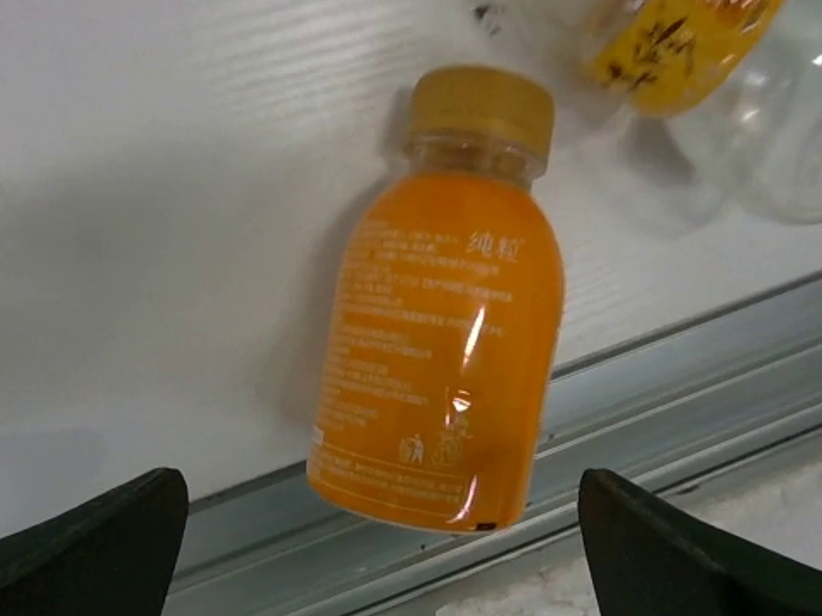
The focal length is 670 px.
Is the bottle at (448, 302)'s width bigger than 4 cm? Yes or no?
yes
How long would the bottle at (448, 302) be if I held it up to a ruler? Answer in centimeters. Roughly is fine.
12 cm
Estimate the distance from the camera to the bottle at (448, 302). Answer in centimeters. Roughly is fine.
16 cm
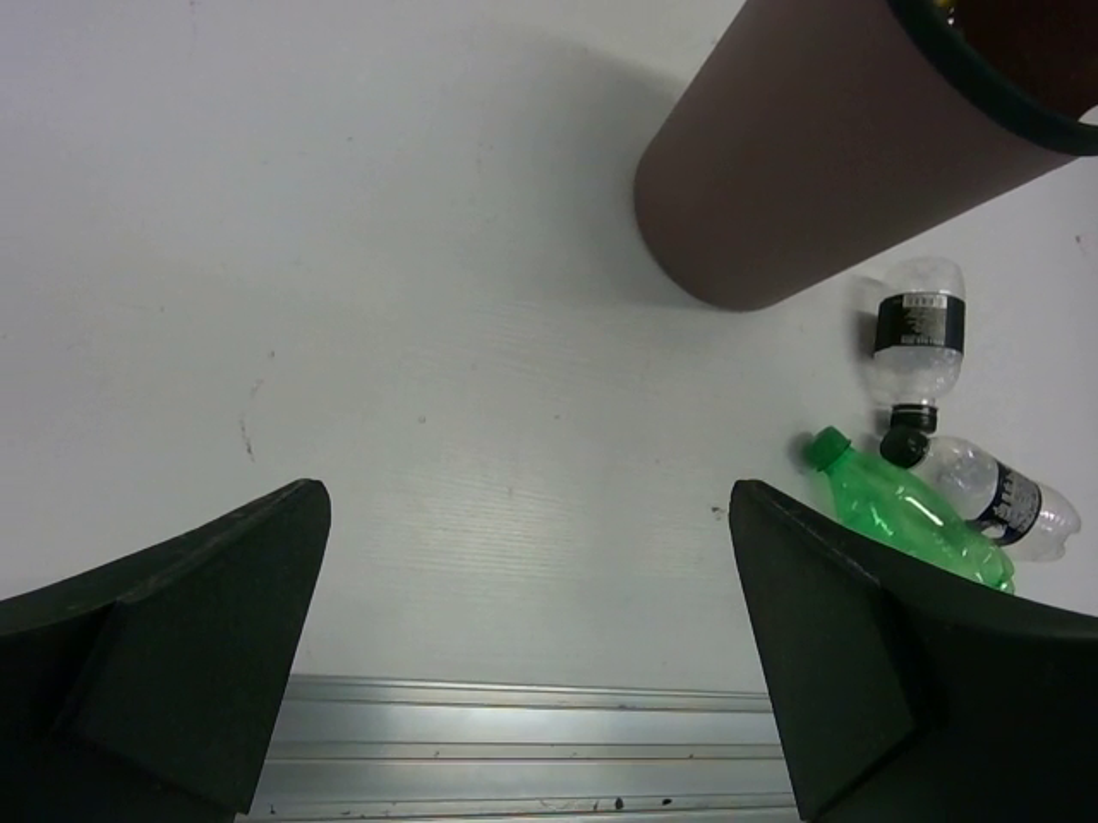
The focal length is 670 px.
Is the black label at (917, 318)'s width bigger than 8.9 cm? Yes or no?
no
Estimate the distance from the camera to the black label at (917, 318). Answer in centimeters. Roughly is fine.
49 cm
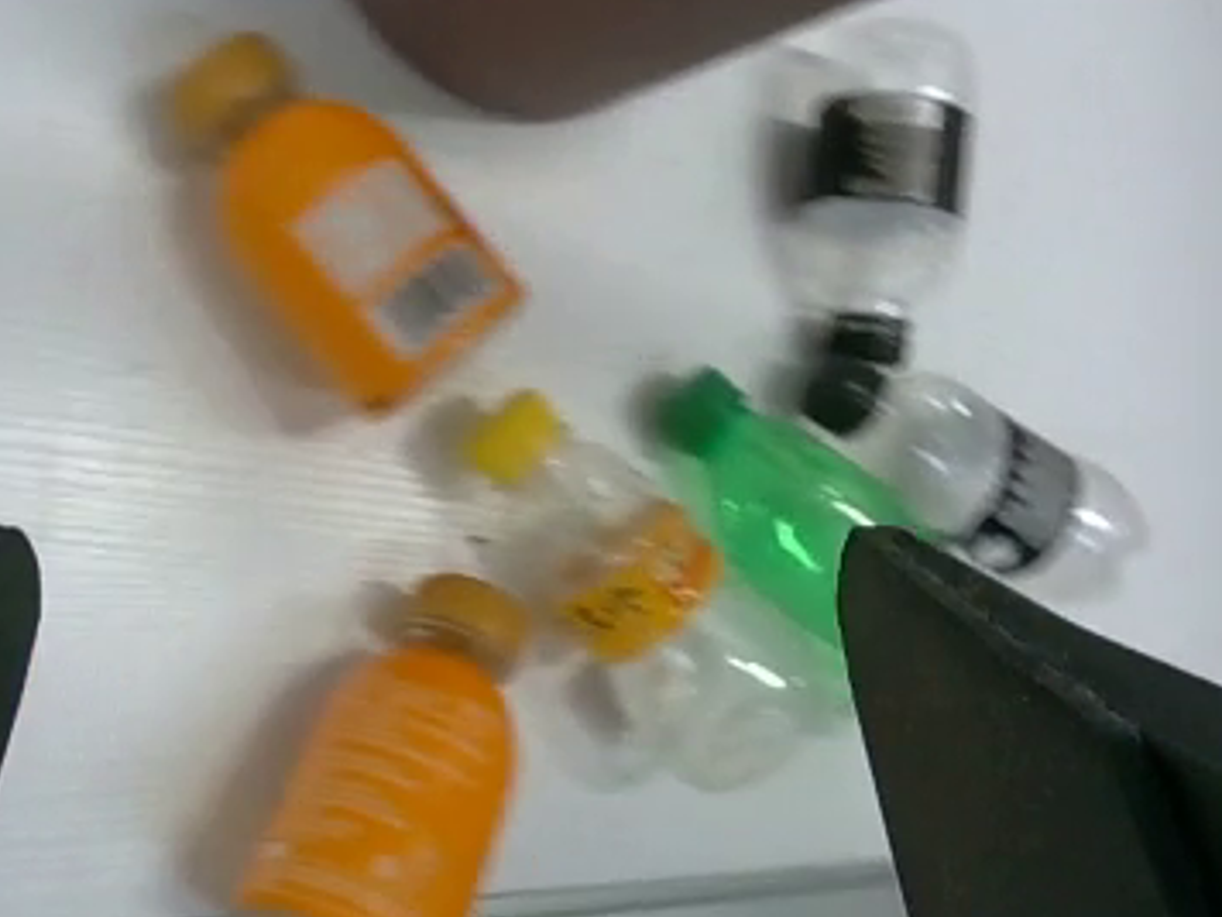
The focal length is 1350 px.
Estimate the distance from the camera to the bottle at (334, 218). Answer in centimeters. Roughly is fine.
37 cm
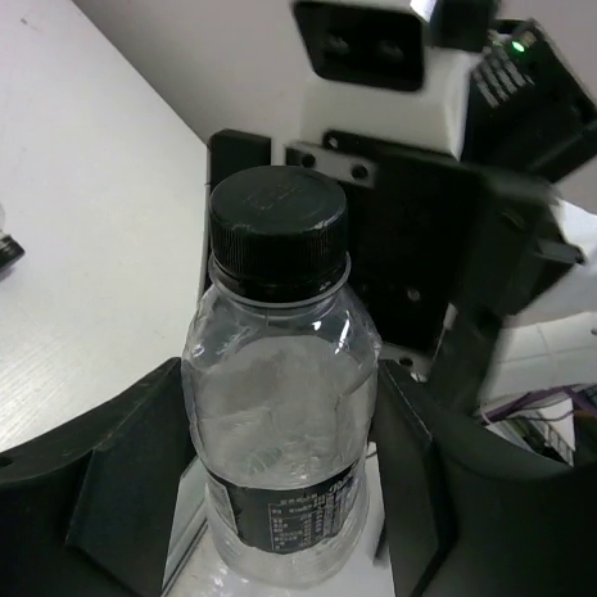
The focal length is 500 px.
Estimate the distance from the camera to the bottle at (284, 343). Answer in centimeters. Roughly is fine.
11 cm
